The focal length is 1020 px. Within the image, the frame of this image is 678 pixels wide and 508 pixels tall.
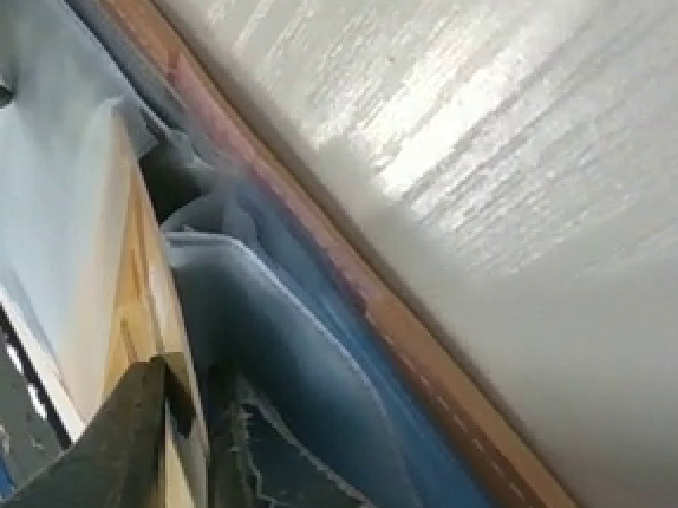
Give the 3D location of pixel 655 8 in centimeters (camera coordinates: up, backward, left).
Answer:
(1.9, -8.4, -2.4)

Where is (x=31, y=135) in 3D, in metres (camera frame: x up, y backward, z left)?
(0.020, -0.166, 0.052)

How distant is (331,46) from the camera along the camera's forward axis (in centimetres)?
11.4

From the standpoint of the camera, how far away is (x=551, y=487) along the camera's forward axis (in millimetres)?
109

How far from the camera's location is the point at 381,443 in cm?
11.8

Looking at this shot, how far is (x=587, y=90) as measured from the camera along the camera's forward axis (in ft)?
0.300

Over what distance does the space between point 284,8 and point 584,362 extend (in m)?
0.051

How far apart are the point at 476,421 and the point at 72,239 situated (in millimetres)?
85

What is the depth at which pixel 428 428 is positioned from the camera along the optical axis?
0.116 m

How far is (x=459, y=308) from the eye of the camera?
0.113 meters

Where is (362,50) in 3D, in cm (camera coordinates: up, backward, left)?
(2.2, -11.1, -0.2)

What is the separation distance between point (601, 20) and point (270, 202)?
0.168ft

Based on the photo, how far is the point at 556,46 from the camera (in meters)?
0.092

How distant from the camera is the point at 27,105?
164 millimetres

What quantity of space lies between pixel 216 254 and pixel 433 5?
0.045m

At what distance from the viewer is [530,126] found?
9.7 centimetres

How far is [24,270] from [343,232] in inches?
3.57
